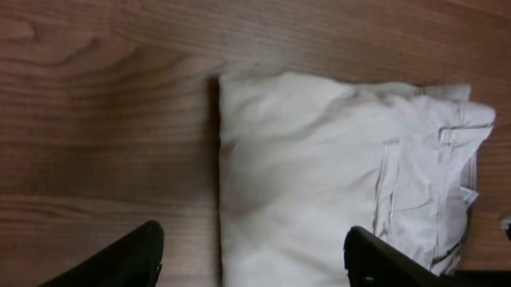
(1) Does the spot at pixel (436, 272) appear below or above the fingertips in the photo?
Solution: below
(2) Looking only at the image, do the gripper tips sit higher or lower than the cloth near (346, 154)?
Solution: lower
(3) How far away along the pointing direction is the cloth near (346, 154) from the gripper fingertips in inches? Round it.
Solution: 6 inches
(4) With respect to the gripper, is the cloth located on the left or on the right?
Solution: right
